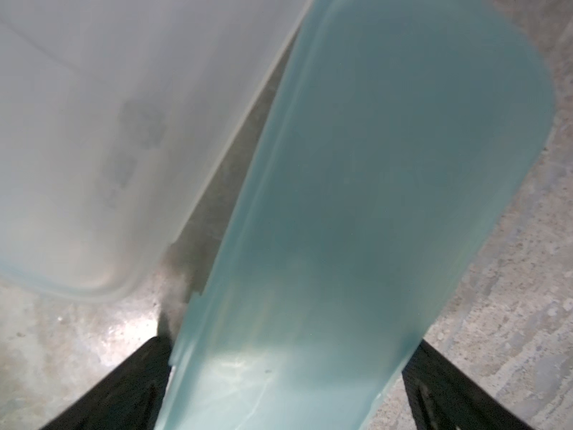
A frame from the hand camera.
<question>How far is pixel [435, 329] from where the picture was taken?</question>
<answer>It's about 11.1 cm away.</answer>
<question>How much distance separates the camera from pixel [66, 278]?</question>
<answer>It's about 8.2 cm away.</answer>
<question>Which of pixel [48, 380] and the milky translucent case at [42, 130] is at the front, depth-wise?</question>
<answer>The closer one is the milky translucent case at [42, 130].</answer>
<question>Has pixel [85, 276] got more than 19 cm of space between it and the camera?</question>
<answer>no</answer>
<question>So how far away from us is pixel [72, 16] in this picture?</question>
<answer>That's 6.1 cm.</answer>
